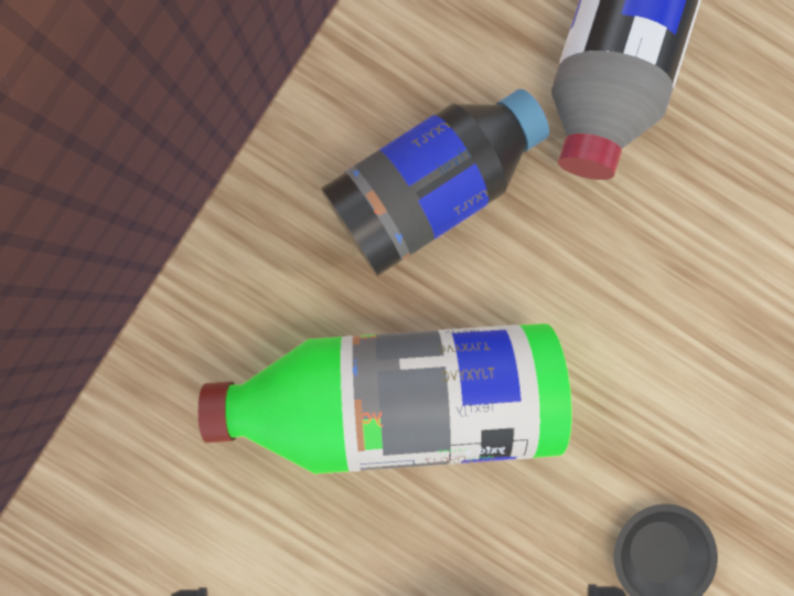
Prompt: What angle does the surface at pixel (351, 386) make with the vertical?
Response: ~70 degrees

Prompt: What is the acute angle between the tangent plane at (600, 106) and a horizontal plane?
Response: ~40 degrees

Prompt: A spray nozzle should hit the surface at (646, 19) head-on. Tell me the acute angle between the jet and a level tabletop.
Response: ~88 degrees

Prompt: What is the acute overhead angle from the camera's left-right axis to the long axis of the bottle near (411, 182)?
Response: ~33 degrees

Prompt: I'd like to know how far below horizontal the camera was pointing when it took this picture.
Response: ~88 degrees

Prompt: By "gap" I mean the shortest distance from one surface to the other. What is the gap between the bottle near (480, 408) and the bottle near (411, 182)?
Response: ~1.2 inches

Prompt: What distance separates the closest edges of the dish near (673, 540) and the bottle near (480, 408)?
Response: ~2.6 inches

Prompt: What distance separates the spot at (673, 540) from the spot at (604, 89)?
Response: ~9.8 inches

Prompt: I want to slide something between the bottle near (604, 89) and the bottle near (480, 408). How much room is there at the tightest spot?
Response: ~3.3 inches

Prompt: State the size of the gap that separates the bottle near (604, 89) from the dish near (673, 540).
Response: ~7.1 inches

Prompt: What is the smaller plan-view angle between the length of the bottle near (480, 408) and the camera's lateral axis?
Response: ~4 degrees

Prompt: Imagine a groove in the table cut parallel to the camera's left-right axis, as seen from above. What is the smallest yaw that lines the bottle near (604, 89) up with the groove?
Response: ~72 degrees

